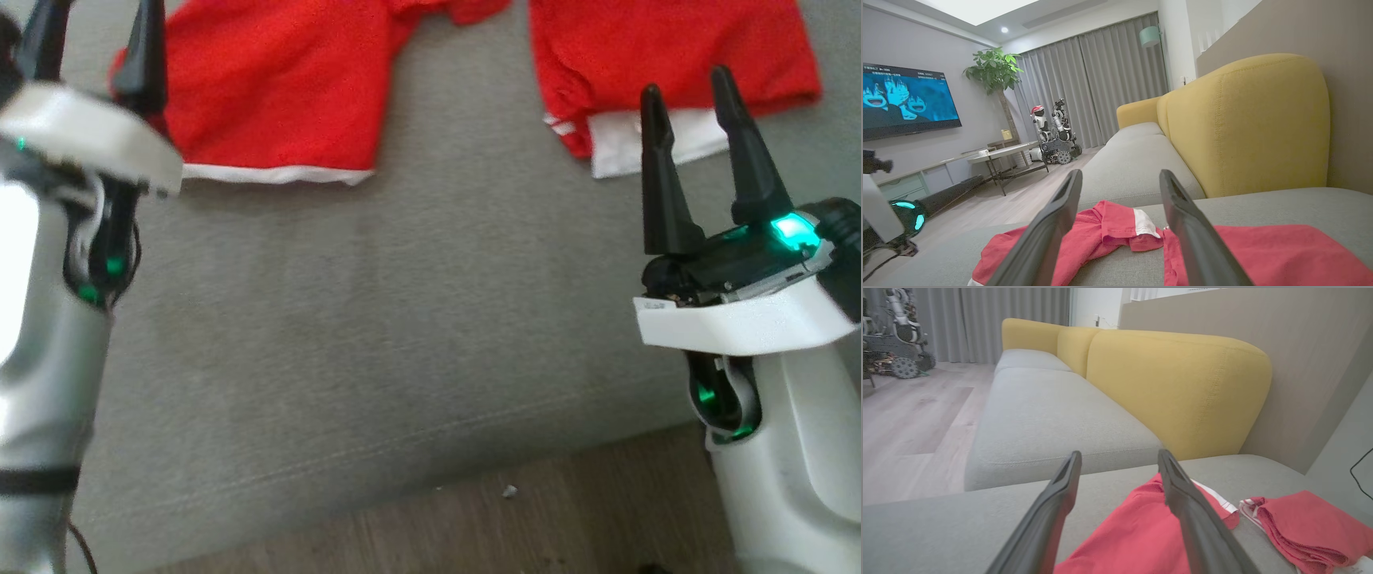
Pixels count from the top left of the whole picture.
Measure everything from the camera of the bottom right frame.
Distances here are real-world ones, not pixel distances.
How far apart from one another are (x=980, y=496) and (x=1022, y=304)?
3406mm

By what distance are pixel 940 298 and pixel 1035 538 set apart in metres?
3.701

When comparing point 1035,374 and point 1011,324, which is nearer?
point 1035,374

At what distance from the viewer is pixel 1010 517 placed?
266 mm

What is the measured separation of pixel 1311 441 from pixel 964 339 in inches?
147.16

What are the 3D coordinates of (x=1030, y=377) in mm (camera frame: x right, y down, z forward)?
(-472, -337, 1033)

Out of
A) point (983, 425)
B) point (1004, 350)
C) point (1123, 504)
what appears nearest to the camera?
point (1123, 504)

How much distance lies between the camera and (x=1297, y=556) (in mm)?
249

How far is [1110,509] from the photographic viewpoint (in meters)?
0.302

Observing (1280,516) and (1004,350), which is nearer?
(1280,516)

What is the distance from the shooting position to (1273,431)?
26.80 inches

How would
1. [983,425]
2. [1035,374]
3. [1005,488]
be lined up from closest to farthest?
[1005,488], [983,425], [1035,374]

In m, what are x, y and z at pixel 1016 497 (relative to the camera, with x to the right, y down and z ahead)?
(-0.159, 0.091, 0.304)

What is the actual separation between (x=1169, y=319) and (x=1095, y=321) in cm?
120.3

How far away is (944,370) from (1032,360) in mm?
1518

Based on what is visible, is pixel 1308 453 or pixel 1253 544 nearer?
pixel 1253 544

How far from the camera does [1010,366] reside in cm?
132.6

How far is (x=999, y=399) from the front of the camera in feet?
2.404

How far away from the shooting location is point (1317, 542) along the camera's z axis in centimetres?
25.6

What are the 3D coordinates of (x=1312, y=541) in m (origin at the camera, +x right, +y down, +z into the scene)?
(0.270, 0.143, 0.255)

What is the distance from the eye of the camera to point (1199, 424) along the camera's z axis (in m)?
0.614

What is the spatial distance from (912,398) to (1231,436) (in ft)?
7.079

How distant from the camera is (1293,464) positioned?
640 mm
